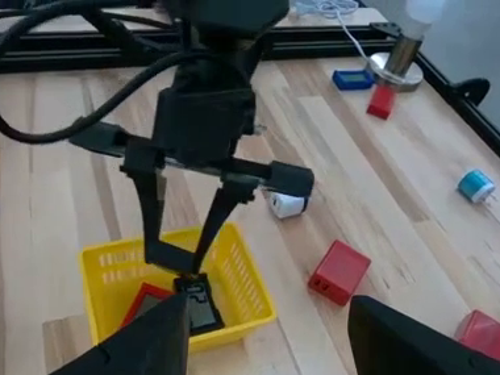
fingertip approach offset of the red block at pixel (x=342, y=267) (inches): 12.3
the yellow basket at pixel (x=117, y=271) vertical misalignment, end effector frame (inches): 4.6 down
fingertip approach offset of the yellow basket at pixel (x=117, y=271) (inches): 11.0
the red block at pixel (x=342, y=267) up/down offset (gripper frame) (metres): 0.128 down
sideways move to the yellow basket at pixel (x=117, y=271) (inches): 4.8 left
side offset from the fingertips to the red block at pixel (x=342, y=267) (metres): 0.105 right
